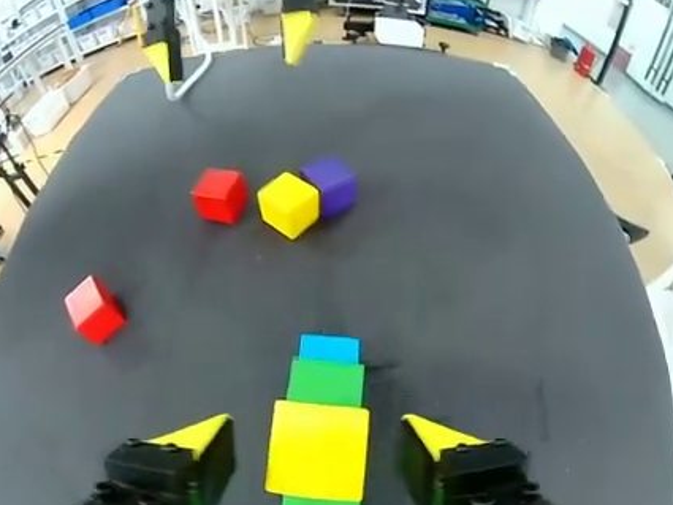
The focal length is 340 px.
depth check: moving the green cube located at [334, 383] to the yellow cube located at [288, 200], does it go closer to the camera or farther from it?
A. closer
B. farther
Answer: B.
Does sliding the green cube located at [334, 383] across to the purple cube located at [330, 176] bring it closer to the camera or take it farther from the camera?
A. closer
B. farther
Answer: B.
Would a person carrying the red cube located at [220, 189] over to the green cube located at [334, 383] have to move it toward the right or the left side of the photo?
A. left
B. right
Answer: B.
